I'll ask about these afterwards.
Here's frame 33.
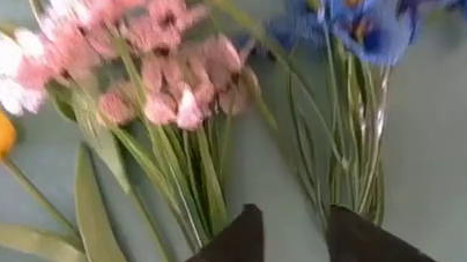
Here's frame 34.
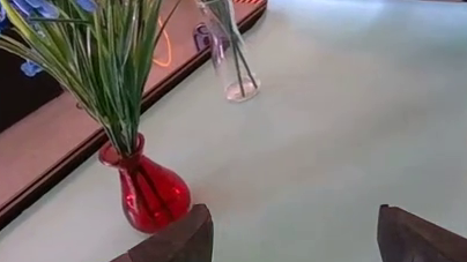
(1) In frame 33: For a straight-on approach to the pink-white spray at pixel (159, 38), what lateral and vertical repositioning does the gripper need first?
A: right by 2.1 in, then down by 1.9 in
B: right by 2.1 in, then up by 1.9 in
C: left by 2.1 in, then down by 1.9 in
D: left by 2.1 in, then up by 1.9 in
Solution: D: left by 2.1 in, then up by 1.9 in
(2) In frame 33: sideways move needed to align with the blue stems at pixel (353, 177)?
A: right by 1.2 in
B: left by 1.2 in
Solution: A: right by 1.2 in
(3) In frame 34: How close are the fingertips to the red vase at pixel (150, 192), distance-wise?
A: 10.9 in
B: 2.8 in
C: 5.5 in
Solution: A: 10.9 in
